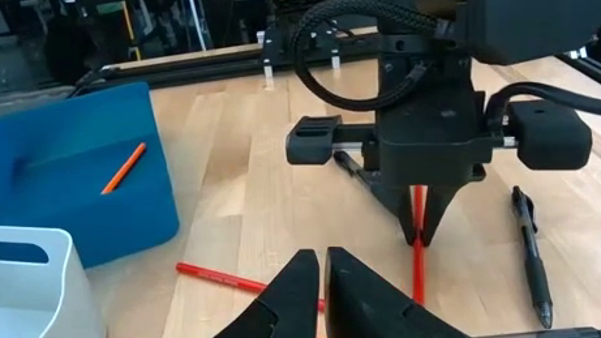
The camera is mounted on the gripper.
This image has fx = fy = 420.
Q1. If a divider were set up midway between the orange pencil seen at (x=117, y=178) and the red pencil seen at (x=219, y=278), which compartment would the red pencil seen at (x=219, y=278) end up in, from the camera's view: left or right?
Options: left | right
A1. right

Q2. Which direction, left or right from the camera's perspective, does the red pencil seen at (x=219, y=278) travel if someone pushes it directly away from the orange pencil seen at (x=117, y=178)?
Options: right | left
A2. right

